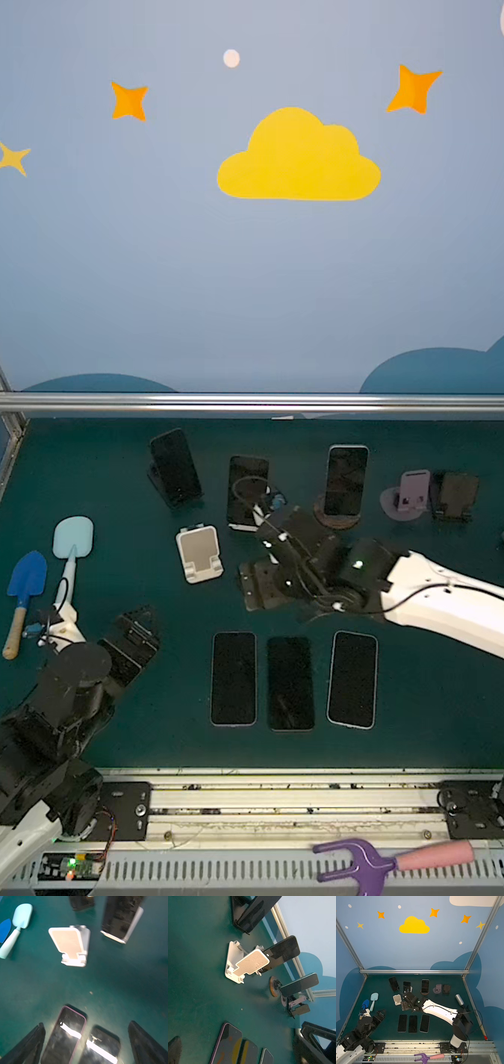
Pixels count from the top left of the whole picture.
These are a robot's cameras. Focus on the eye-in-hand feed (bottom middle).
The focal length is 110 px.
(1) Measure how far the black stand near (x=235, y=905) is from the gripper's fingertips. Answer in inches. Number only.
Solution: 15.3
